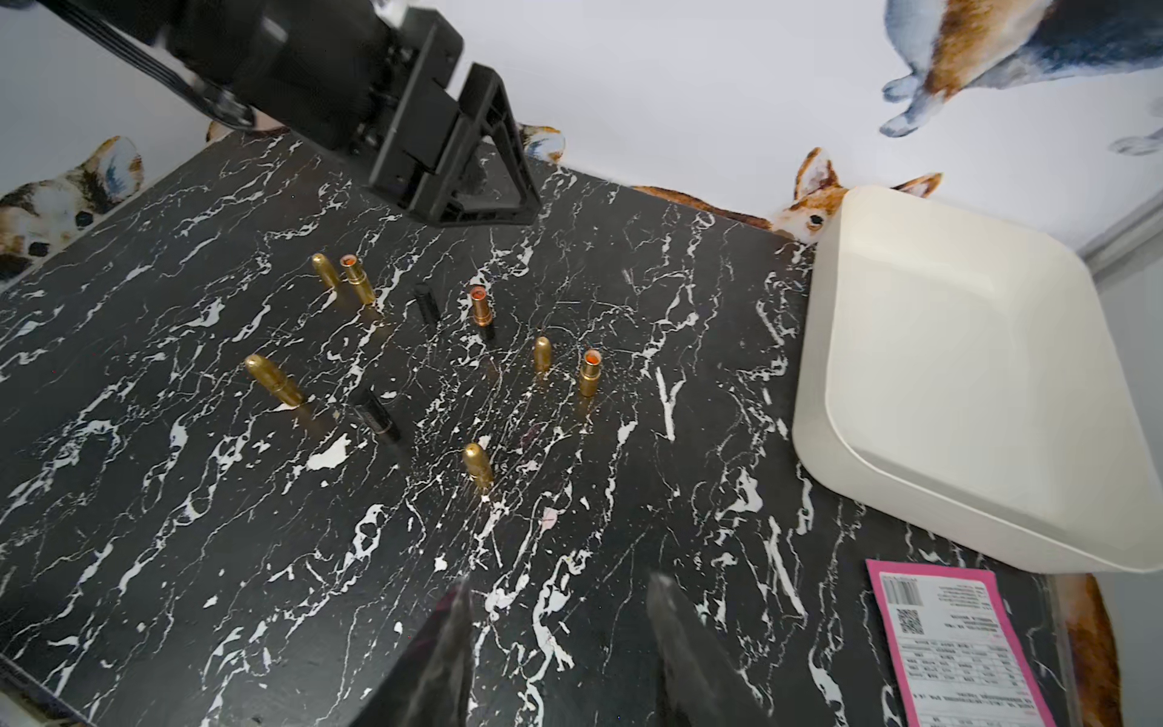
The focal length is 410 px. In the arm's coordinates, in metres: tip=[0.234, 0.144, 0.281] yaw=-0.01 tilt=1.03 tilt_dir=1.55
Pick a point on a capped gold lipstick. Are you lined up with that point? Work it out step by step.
Capped gold lipstick: at (479, 465)
Going straight down, the gripper lands at: (558, 632)
Offset right in the picture: about -0.067 m
Offset up in the picture: about 0.107 m
Picture right, in the arm's axes = (cos(yaw), sin(yaw)) = (cos(-0.01), sin(-0.01)) = (1.000, -0.010)
Picture up, in the arm's axes = (-sin(yaw), cos(yaw)) = (0.010, 1.000)
Move = offset right * picture right + offset up * picture up = -0.067 * (1.000, -0.010) + 0.107 * (0.010, 1.000) = (-0.066, 0.108) m
Goal = tip + move = (0.234, 0.144) + (-0.066, 0.108) = (0.168, 0.252) m
Distance to move = sqrt((-0.066)^2 + 0.108^2) = 0.127 m
Lined up (within 0.02 m)? 0.127 >= 0.02, so no
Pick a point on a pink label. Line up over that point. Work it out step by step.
Pink label: at (943, 647)
Going straight down, the gripper lands at: (558, 632)
Offset right in the picture: about 0.310 m
Offset up in the picture: about -0.006 m
Picture right, in the arm's axes = (cos(yaw), sin(yaw)) = (cos(-0.01), sin(-0.01)) = (1.000, -0.010)
Picture up, in the arm's axes = (-sin(yaw), cos(yaw)) = (0.010, 1.000)
Move = offset right * picture right + offset up * picture up = 0.310 * (1.000, -0.010) + (-0.006) * (0.010, 1.000) = (0.310, -0.009) m
Goal = tip + move = (0.234, 0.144) + (0.310, -0.009) = (0.544, 0.135) m
Distance to move = sqrt(0.310^2 + (-0.009)^2) = 0.310 m
Already lined up (within 0.02 m)? 0.310 >= 0.02, so no
